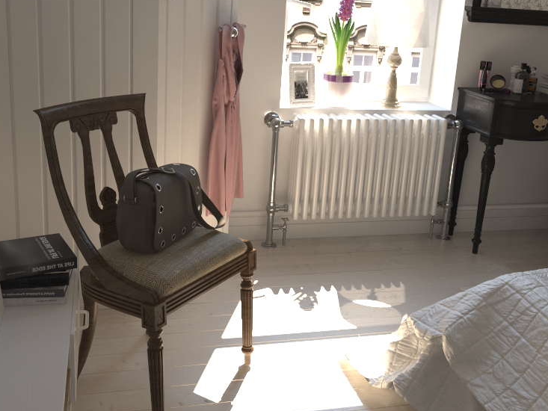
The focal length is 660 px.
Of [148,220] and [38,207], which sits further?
[38,207]

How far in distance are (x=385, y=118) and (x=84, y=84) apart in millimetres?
1522

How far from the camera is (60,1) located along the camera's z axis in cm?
226

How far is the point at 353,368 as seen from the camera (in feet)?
7.74

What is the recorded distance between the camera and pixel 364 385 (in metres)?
2.26

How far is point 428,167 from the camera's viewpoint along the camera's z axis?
135 inches

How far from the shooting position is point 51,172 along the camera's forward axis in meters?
1.97

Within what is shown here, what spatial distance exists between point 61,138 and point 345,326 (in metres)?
1.30

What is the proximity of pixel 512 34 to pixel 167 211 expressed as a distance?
234cm

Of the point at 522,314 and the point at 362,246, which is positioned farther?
the point at 362,246

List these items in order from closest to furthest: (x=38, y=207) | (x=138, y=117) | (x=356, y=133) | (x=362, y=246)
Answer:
1. (x=138, y=117)
2. (x=38, y=207)
3. (x=356, y=133)
4. (x=362, y=246)

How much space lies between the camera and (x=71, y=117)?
6.67 feet

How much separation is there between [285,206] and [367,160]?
48cm

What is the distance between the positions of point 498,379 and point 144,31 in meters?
1.64

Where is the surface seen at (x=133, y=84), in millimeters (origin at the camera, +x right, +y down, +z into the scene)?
(-520, -450, 2418)

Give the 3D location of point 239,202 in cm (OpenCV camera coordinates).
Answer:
(-18, -2, 337)

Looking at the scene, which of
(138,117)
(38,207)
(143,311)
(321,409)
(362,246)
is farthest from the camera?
(362,246)

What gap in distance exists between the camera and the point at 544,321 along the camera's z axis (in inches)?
70.0

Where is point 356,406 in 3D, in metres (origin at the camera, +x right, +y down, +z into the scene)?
(0.26, 0.64, 2.15)

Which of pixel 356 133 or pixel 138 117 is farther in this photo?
pixel 356 133

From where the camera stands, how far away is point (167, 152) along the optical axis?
2.58 metres

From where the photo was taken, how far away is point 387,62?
342cm

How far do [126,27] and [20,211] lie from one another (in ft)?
2.60
